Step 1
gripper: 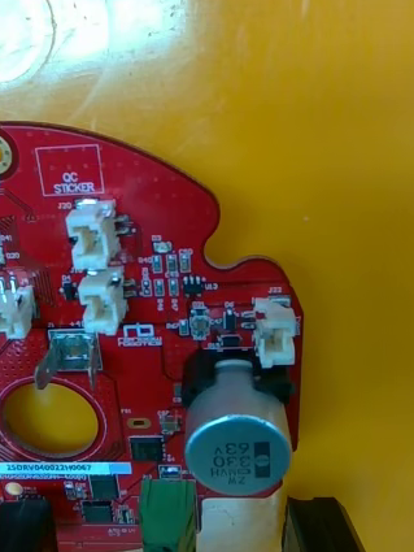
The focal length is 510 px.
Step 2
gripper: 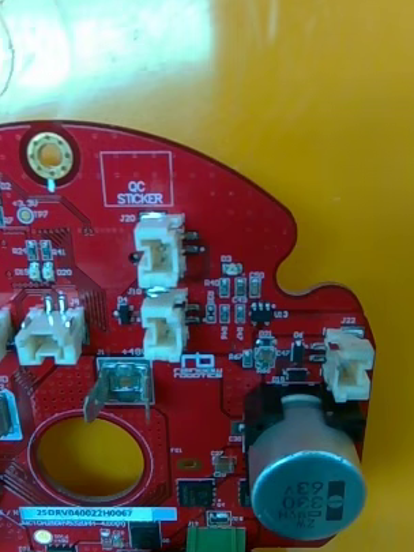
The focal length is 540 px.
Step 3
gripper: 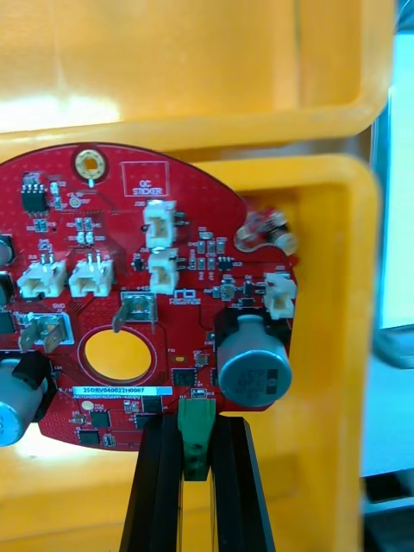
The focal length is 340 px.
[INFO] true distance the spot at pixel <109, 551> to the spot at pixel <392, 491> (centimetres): 50
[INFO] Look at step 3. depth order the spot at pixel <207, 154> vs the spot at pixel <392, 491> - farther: spot at pixel <392, 491>
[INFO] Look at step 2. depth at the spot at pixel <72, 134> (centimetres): 8
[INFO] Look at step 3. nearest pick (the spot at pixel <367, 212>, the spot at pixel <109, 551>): spot at pixel <367, 212>
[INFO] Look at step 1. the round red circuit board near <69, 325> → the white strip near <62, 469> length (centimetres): 3
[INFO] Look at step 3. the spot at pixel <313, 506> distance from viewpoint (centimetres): 27
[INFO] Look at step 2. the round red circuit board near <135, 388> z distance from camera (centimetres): 9
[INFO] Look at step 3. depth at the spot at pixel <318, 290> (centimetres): 23
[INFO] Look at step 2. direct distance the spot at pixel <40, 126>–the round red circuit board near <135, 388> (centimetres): 4
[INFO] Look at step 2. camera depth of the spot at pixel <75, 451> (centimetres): 10
